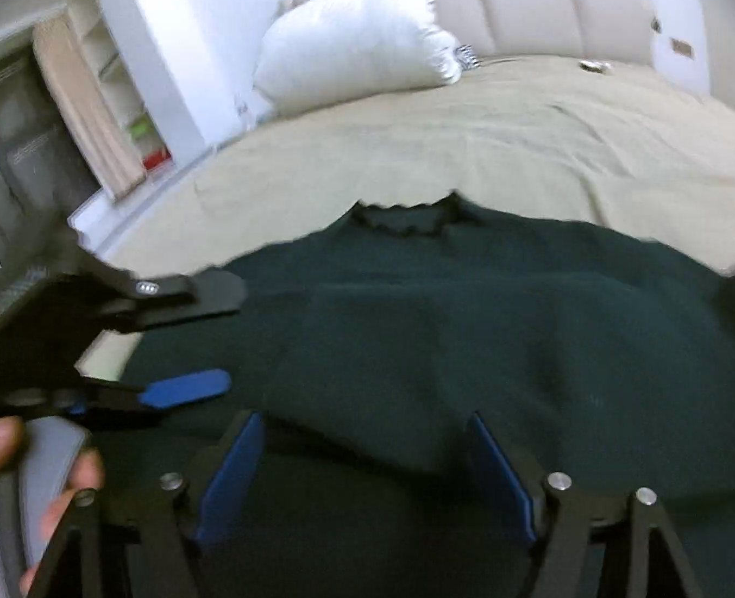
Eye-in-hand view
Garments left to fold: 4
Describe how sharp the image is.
Soft and slightly blurry

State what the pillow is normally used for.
It is normally used to support the head while resting or sleeping.

Of the beige bed sheet at column 498, row 134 and the spot at column 367, row 449, which has the smaller depth? Reply in plain English.
The spot at column 367, row 449.

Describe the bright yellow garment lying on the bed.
The garment on the bed is not bright yellow; it is a very dark green.

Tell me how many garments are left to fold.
4 garments

I'd like to know which is nearer the camera: the spot at column 274, row 568 or the spot at column 287, row 227. Reply in plain English.
The spot at column 274, row 568 is nearer the lens.

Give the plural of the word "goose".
Geese

From this vantage point, how far off is the white pillow at column 357, row 42, in centimeters? Reply in plain English.
The depth is 74.6 cm.

